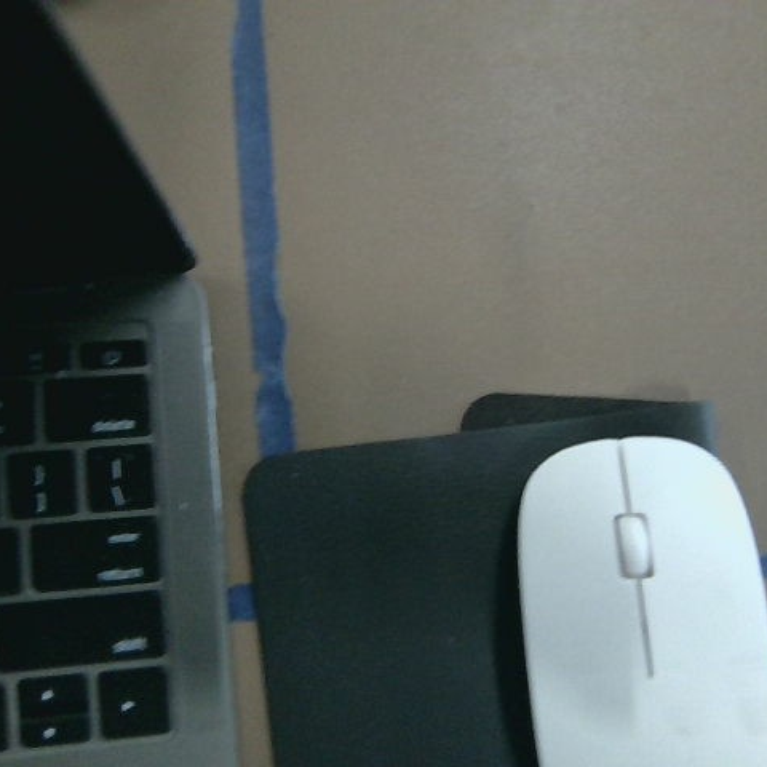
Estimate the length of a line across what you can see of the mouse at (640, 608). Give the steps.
Actual size ~ 6.2 cm
Opposite edges: (522, 622), (765, 595)
Apparent size = sqrt((765 - 522)**2 + (622 - 595)**2) = 244 px
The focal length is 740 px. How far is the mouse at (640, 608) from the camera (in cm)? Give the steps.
Depth = focal length * actual size / apparent size = 740 * 6.2 / 244 = 18.8 cm
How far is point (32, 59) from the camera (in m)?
0.12
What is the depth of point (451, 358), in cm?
21.0
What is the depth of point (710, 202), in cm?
22.4
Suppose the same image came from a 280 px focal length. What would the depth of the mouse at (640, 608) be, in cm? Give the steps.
Depth = focal length * actual size / apparent size = 280 * 6.2 / 244 = 7.1 cm
